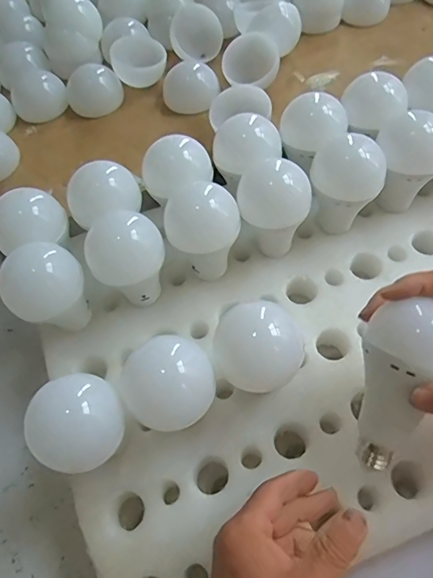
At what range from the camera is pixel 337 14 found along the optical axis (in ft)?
1.998

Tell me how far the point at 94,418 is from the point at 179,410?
5.8 cm

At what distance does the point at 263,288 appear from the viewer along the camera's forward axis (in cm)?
44.8

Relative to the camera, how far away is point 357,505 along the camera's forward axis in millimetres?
348

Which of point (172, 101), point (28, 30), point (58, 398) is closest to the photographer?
point (58, 398)

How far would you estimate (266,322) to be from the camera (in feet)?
1.094

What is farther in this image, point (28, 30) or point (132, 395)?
point (28, 30)

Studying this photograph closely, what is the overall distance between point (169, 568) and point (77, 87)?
1.680 feet

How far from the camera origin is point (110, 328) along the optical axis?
43.8 centimetres

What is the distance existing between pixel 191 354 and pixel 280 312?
0.072 metres

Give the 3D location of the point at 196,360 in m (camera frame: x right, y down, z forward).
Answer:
(-0.014, 0.050, 0.329)

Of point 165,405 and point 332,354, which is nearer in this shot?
point 165,405

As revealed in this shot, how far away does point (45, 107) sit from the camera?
558mm

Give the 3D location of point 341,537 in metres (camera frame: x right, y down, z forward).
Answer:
(0.072, 0.143, 0.268)

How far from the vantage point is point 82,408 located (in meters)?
0.313

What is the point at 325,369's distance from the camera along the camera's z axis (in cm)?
40.1

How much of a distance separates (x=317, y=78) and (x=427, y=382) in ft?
1.369

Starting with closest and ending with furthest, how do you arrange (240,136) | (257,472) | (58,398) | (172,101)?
1. (58,398)
2. (257,472)
3. (240,136)
4. (172,101)

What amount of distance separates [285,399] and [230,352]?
88 mm

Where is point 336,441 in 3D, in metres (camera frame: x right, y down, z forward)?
(0.095, 0.122, 0.371)

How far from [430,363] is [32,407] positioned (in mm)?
257

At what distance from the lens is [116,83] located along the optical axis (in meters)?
0.559
